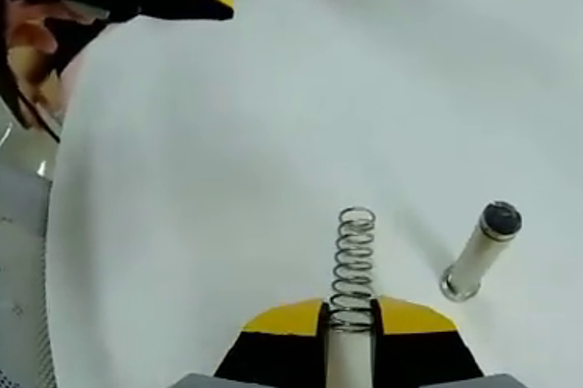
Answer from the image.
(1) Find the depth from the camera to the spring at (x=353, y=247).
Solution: The camera is 13.7 cm from the spring at (x=353, y=247).
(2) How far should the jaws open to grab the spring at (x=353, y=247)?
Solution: It measures about 1.6 cm.
